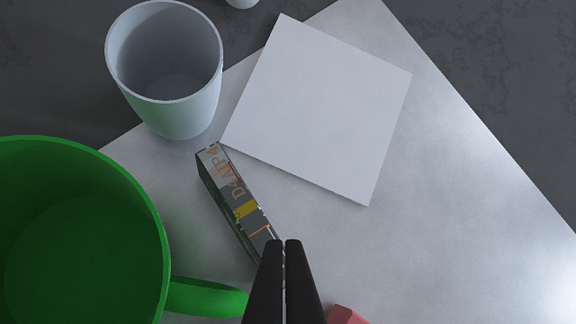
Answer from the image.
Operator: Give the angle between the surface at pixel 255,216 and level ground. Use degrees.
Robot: ~0 deg.
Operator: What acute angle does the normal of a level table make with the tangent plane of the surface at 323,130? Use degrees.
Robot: ~90 deg.
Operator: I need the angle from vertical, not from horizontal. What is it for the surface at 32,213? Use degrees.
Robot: ~8 deg.
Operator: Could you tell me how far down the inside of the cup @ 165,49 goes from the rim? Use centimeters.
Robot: ~6.3cm.
